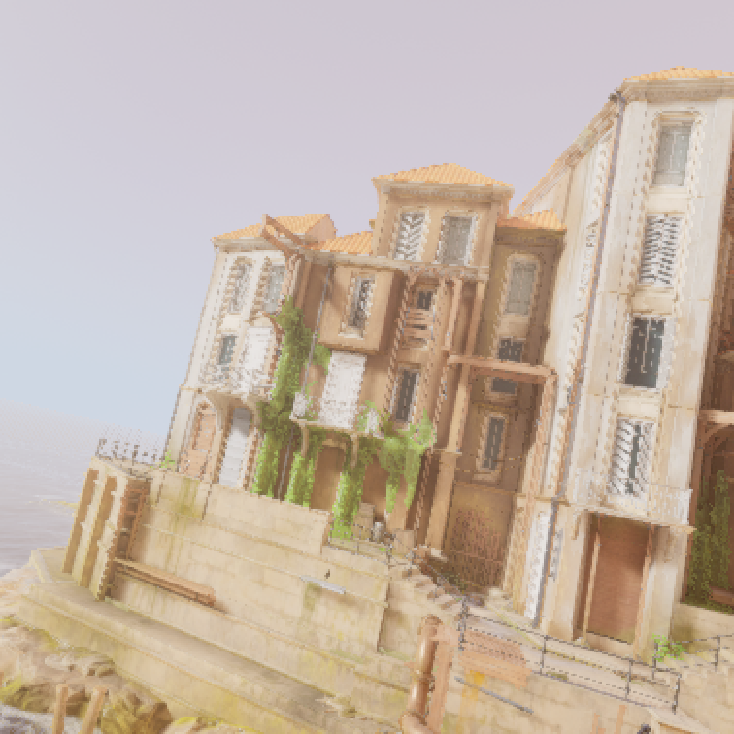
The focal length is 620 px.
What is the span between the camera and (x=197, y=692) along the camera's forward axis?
20318 millimetres

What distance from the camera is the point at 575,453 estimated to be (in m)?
23.7

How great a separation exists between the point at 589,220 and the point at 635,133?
3711 mm

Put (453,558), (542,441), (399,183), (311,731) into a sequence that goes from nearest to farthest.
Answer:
(311,731) < (542,441) < (453,558) < (399,183)

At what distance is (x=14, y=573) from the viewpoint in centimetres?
2799

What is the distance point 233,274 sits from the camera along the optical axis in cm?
3289

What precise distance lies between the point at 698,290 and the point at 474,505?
479 inches

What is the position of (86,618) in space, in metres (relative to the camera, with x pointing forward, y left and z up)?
(22.44, 10.82, -9.67)

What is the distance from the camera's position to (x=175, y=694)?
20.5 meters

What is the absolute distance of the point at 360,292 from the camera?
30063 mm

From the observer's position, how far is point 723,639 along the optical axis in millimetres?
21582

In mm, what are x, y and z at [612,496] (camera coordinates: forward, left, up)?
(23321, -8239, -4479)

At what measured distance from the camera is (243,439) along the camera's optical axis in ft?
98.0

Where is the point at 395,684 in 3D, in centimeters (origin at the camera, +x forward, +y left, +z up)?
(1992, -71, -994)

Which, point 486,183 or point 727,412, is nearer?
point 727,412

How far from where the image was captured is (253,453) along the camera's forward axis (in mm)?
28776

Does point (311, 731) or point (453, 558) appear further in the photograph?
point (453, 558)

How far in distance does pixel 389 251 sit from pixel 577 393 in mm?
11113

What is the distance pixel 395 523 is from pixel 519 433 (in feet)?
22.8

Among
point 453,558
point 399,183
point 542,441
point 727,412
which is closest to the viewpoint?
point 727,412

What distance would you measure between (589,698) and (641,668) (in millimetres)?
4783

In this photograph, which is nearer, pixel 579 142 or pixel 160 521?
pixel 160 521

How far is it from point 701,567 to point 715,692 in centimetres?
506
